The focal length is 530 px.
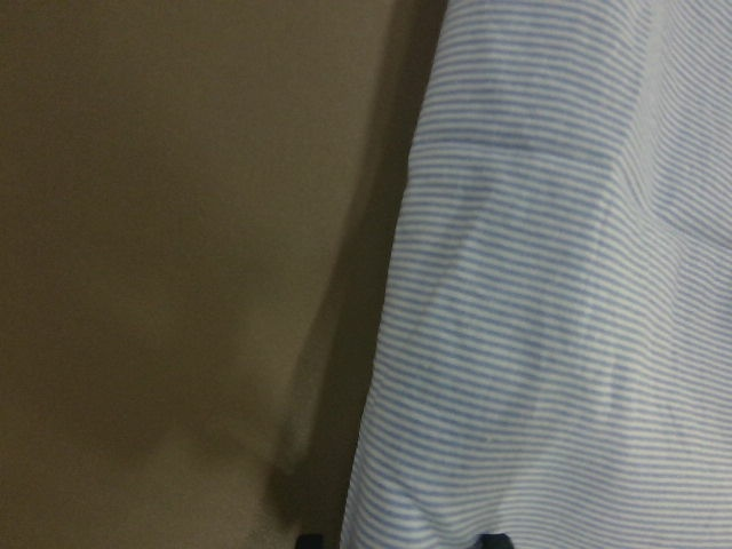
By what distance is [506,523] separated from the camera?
0.548 ft

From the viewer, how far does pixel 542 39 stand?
14.6cm

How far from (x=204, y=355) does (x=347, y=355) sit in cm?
4.2

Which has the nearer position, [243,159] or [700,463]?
[243,159]

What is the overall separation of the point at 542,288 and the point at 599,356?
1.08 inches

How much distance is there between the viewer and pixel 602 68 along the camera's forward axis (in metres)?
0.148

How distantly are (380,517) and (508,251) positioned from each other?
8.2 cm

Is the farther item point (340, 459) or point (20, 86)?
point (340, 459)

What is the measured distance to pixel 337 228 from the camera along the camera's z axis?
159 millimetres

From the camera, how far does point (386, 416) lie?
15.1 centimetres

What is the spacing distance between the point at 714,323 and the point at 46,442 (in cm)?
22.7

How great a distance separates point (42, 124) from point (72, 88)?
0.038 ft

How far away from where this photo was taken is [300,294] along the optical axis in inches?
6.19

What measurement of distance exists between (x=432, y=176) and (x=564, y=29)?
0.175 feet

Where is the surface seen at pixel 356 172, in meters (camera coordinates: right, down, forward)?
(-0.003, -0.032, 0.160)

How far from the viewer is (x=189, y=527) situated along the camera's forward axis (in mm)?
154

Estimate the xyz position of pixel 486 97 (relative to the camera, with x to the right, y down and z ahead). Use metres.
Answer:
(0.034, -0.050, 0.149)

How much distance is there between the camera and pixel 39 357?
0.138 m

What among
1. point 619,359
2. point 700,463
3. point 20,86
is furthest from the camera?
point 700,463

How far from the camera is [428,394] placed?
0.480ft

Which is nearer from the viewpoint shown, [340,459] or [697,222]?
[340,459]

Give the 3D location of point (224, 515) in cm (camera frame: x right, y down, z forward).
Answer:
(-4.2, 7.0, 15.6)

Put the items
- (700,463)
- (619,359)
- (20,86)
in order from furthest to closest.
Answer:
(700,463)
(619,359)
(20,86)
